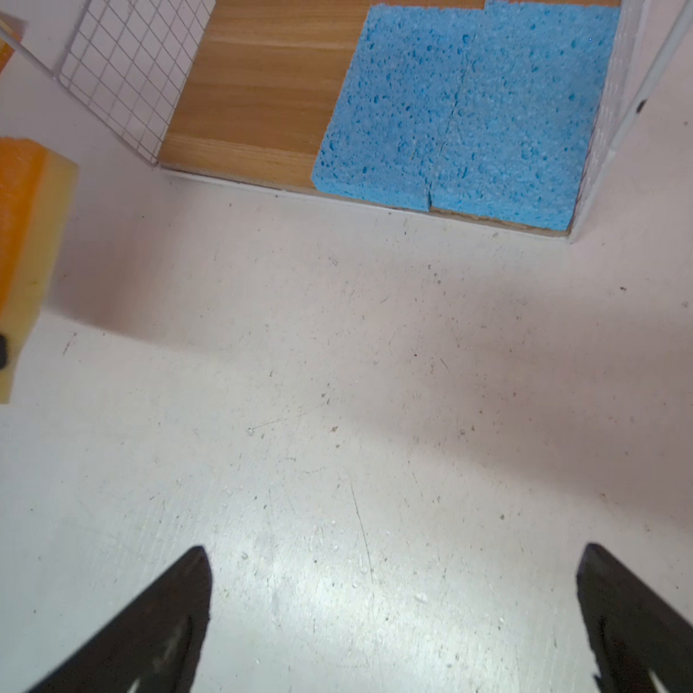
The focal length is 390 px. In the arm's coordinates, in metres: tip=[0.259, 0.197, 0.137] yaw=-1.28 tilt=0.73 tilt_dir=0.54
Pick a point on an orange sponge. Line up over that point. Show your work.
Orange sponge: at (0, 186)
Going straight down, the gripper lands at: (432, 498)
Error right in the picture ≈ -0.189 m
Error up in the picture ≈ 0.139 m
Picture right, in the arm's axes = (cos(yaw), sin(yaw)) = (cos(-1.28), sin(-1.28)) = (0.287, -0.958)
Picture up, in the arm's axes = (-sin(yaw), cos(yaw)) = (0.958, 0.287)
Move = error right × picture right + error up × picture up = -0.189 × (0.287, -0.958) + 0.139 × (0.958, 0.287) = (0.079, 0.221) m
Goal = tip + move = (0.259, 0.197) + (0.079, 0.221) = (0.338, 0.418) m
Distance to move = √(0.079² + 0.221²) = 0.235 m
Already lined up (within 0.02 m)? 0.235 ≥ 0.02, so no
